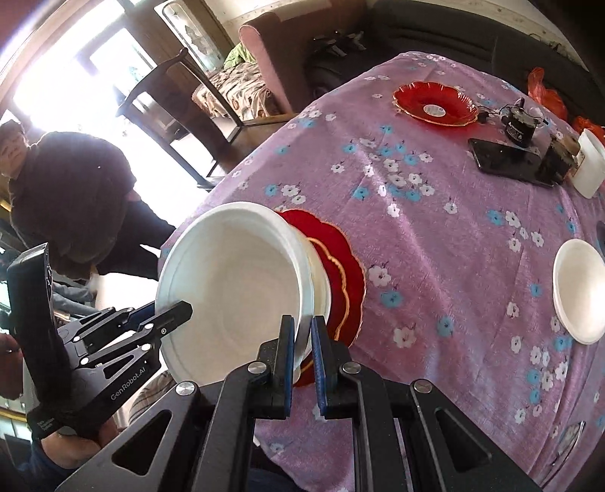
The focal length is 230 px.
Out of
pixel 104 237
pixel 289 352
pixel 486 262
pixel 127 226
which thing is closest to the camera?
pixel 289 352

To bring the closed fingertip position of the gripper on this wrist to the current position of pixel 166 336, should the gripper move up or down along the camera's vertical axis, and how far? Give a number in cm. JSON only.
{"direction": "down", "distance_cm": 2.9}

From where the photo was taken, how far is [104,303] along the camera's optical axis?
5.478ft

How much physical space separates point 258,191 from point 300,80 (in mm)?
1266

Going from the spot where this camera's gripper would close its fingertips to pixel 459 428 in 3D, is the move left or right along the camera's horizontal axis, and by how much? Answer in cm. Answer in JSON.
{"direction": "right", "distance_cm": 4.7}

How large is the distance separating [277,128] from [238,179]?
659 mm

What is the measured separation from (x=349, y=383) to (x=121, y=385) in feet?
0.414

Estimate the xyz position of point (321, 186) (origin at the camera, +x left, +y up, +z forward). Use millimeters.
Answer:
(-33, 109, 326)

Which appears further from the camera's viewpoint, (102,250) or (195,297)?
(102,250)

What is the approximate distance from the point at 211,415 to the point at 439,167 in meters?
0.367

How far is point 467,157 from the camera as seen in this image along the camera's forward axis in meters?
0.260

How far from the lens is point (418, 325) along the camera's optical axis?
21.9 centimetres

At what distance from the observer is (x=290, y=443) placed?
0.676ft

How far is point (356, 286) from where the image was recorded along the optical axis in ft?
0.718

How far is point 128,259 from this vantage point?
792 millimetres

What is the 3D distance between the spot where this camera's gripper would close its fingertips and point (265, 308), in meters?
0.074

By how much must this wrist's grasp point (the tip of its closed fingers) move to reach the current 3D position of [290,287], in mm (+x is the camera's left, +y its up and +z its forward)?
(7, 15, 57)

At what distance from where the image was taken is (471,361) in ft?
0.597

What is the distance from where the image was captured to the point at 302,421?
0.214 metres

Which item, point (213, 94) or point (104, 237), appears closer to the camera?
point (104, 237)

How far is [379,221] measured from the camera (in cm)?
27.9

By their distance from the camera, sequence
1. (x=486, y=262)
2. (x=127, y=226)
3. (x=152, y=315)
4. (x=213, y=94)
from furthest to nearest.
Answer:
(x=213, y=94), (x=127, y=226), (x=486, y=262), (x=152, y=315)

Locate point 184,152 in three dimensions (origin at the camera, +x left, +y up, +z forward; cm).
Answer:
(122.8, 116.7, 209.1)

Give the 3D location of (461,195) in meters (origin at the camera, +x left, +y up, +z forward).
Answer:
(-0.220, 0.089, 0.248)

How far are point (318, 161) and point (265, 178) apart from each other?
9.0 cm

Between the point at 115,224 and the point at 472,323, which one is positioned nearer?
the point at 472,323

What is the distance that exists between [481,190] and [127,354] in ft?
1.376
